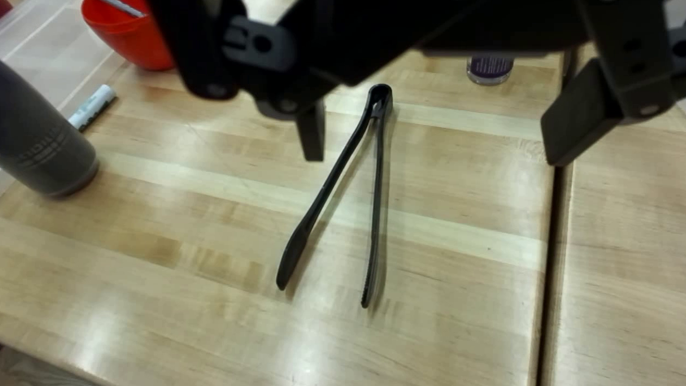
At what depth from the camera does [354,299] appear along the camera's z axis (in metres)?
0.244

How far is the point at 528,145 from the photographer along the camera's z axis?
278mm

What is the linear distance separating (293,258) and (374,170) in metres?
0.088

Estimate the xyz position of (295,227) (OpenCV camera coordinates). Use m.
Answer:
(-0.033, 0.024, 0.280)

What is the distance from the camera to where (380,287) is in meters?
0.244

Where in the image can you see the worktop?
[459,312]

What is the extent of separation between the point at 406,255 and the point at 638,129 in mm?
179

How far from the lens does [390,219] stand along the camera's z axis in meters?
0.266

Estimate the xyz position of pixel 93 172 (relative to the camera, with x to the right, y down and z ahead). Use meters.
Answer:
(-0.199, -0.016, 0.321)

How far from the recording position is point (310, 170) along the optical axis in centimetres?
30.1

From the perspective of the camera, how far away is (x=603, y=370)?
0.200m

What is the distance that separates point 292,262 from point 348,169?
0.083 meters

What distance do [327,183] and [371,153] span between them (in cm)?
4.5

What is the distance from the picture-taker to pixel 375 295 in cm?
24.2

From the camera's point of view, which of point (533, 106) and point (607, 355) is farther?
point (533, 106)

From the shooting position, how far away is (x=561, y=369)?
20.3 cm
